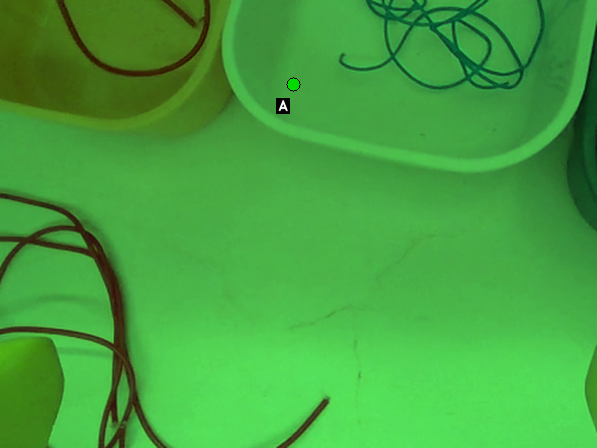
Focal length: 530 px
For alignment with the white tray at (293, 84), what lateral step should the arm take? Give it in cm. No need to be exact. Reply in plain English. 2 centimeters to the left to line up with the white tray at (293, 84).
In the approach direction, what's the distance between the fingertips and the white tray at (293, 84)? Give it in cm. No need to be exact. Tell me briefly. Approx. 23 centimeters.
